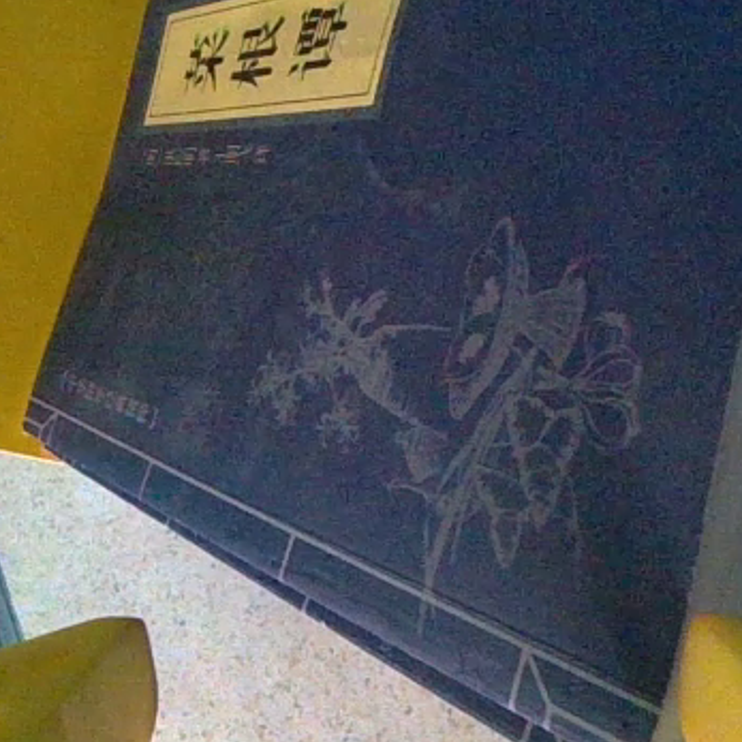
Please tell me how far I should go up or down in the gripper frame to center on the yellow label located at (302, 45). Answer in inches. Up by 2.1 in.
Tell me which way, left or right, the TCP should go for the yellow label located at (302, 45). Left.
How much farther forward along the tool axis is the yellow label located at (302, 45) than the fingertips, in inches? About 4.2 in.
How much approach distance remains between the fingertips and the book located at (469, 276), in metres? About 0.048 m.
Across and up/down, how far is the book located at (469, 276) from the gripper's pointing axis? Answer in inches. Right by 0.3 in, up by 1.1 in.
